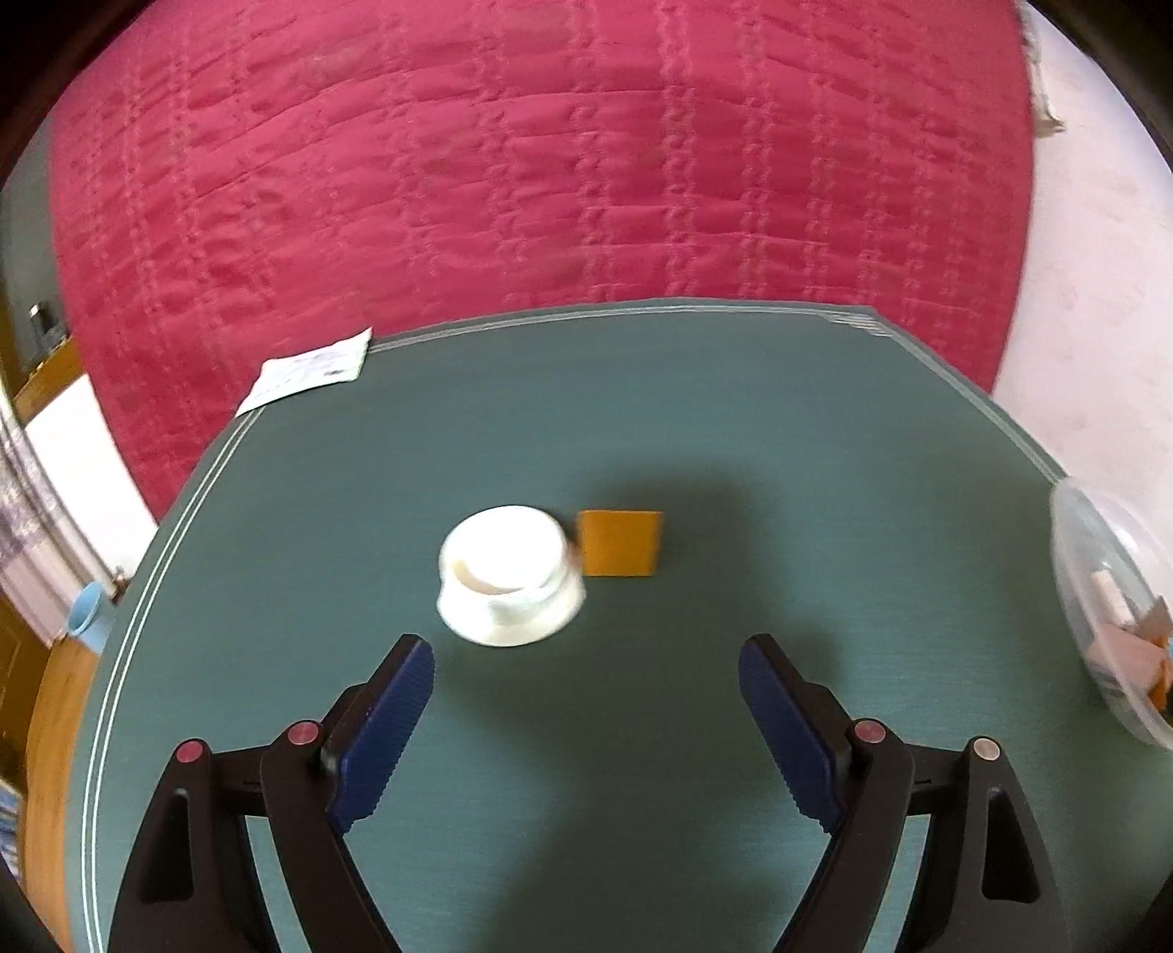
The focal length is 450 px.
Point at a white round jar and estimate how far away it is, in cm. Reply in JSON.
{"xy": [510, 580], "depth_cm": 17.1}
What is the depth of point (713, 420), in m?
0.288
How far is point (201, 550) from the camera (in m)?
0.221
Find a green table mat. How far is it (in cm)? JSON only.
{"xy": [660, 411], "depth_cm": 29.7}
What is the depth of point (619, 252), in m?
0.456
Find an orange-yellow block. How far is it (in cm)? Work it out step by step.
Pixel: (622, 543)
Endpoints: (578, 543), (660, 543)
Apparent size = 660 - 578 = 82 px
Actual size ~ 3.3 cm
Depth = focal length * actual size / apparent size = 450 * 3.3 / 82 = 18.1 cm
